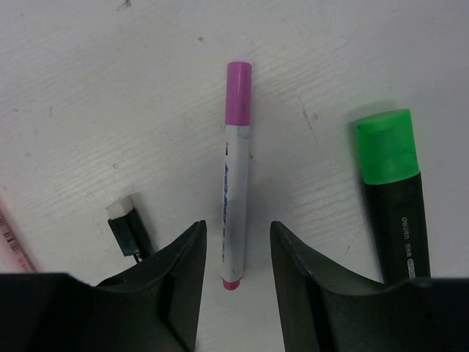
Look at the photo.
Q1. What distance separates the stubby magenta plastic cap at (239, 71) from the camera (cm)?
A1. Around 14.4 cm

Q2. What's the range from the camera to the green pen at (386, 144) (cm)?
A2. Around 14.0 cm

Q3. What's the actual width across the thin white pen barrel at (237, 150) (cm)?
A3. Around 1.3 cm

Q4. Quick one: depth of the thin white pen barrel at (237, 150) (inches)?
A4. Around 6.0 in

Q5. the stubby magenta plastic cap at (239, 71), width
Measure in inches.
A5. Around 0.5 in

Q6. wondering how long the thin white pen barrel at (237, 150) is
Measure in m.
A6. Around 0.087 m

